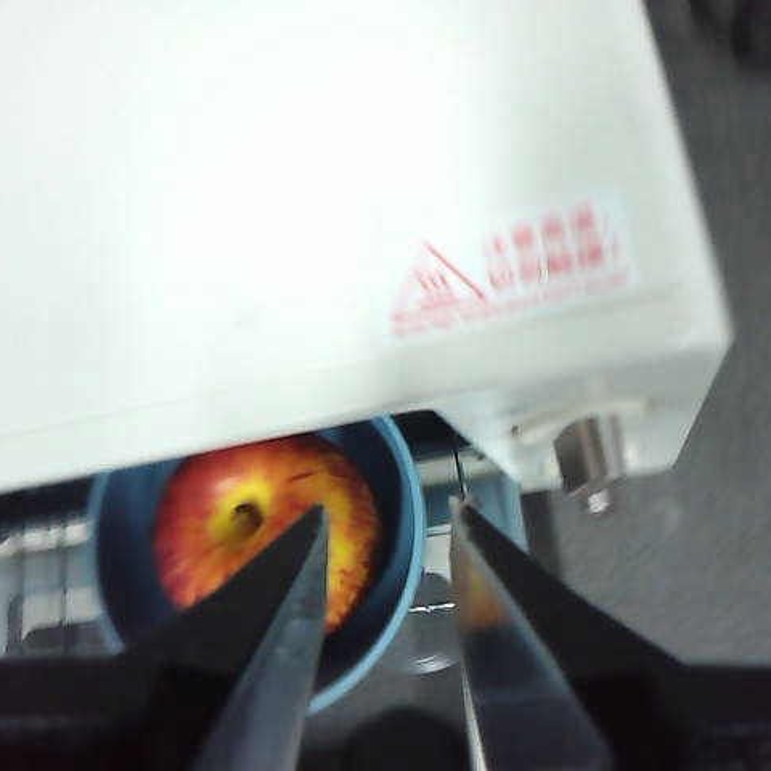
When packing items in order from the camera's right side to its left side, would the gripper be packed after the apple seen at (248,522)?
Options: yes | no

no

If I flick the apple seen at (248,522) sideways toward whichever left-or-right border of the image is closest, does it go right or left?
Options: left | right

left

